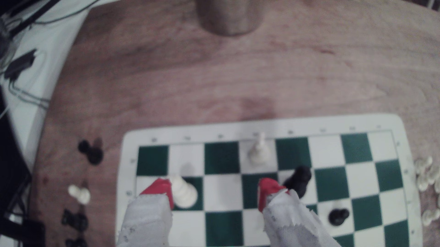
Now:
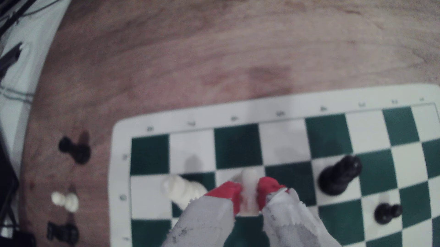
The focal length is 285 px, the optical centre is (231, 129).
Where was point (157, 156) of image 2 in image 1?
[159, 161]
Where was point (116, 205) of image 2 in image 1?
[123, 199]
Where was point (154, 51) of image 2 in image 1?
[159, 76]
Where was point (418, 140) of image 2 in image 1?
[371, 160]
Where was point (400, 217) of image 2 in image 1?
[352, 221]
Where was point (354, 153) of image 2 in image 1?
[313, 168]
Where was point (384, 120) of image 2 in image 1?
[341, 143]
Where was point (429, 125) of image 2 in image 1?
[383, 148]
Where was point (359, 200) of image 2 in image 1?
[315, 205]
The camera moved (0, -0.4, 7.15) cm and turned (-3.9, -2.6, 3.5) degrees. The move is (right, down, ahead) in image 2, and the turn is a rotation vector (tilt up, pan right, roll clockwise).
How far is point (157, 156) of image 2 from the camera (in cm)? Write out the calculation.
Match in image 1: (159, 161)
Lens distortion: small
With the camera's turn undone = (159, 161) rotated by (3.9, 2.6, -3.5) degrees = (174, 145)
Shift in x = 174 - 157 = 17 px
Pixels from centre = 174 - 231 = -57 px
Depth = (focal length · move right - pixels from centre · move ahead) / shift = (285 · 0 - (-57) · 7.15) / 17 = (0 - (-407.55)) / 17 = 407.55 / 17 = 24.0 cm
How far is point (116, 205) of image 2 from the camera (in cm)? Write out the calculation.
Match in image 1: (123, 199)
Lens distortion: too large to triangulate
Estimated depth ≈ 22.2 cm
